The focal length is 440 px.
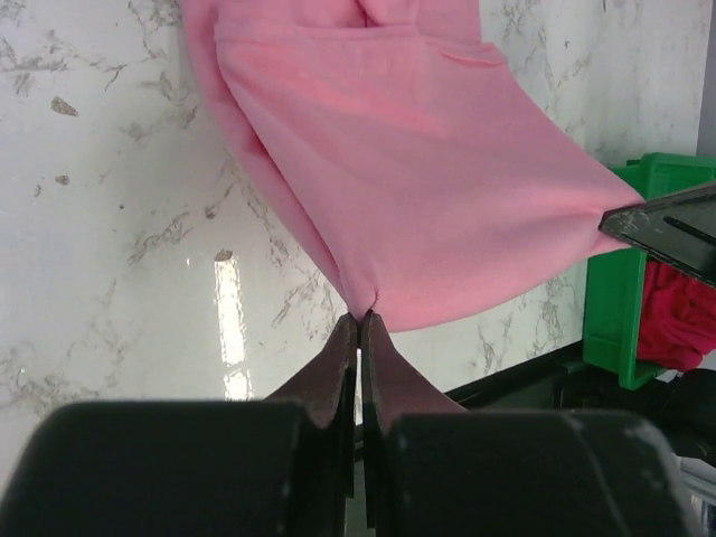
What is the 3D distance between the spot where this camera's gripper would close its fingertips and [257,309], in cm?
14.0

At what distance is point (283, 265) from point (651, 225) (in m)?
0.234

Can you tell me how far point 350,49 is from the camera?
0.856 ft

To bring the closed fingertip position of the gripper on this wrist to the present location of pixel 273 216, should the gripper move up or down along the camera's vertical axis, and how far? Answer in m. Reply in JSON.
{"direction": "up", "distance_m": 0.052}

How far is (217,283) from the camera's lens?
0.843 ft

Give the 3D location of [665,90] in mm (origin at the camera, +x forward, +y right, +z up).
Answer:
(543, 377, 226)

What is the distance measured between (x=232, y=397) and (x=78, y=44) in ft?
0.671

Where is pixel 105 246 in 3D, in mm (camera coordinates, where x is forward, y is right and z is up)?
(222, -132, 12)

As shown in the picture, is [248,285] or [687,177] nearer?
[248,285]

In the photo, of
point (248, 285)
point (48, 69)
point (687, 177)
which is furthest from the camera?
point (687, 177)

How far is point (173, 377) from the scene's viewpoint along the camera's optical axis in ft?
0.819

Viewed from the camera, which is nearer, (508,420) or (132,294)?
(508,420)

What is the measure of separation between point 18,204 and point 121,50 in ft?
0.290

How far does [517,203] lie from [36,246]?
243 mm

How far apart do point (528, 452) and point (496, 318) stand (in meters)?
0.396

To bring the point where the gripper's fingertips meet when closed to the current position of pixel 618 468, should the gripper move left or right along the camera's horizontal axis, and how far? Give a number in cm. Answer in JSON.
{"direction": "right", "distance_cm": 2.0}

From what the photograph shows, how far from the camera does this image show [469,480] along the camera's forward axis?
3.0 cm

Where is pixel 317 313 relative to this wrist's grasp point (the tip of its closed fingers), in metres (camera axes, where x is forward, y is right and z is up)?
(0.149, -0.030, -0.011)

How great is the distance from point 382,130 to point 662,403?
42.3 cm

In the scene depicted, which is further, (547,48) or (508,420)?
(547,48)

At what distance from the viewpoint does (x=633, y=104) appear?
50.4cm

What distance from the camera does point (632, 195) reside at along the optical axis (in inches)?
10.92

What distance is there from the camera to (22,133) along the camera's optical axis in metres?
0.197

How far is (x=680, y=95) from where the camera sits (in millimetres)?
570

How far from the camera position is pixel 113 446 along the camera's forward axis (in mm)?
32

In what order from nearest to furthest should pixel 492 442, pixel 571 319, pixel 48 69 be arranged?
pixel 492 442 → pixel 48 69 → pixel 571 319

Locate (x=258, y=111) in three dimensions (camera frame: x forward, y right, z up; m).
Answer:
(0.229, -0.055, 0.083)
